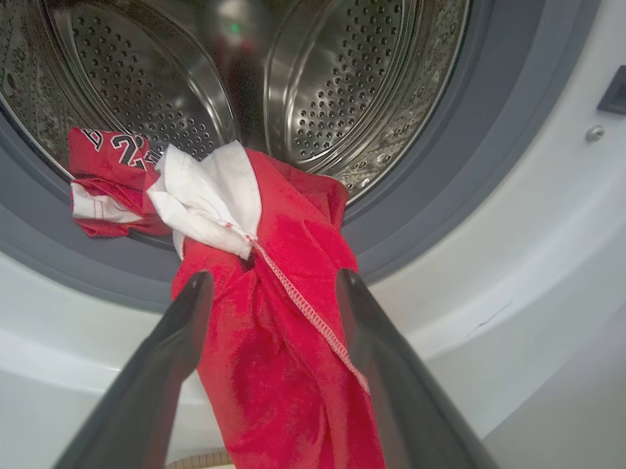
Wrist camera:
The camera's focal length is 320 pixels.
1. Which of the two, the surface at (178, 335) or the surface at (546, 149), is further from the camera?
the surface at (546, 149)
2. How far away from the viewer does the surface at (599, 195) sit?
about 200 mm
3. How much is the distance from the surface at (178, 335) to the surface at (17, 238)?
about 169 mm
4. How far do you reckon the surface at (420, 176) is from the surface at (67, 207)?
about 235 mm
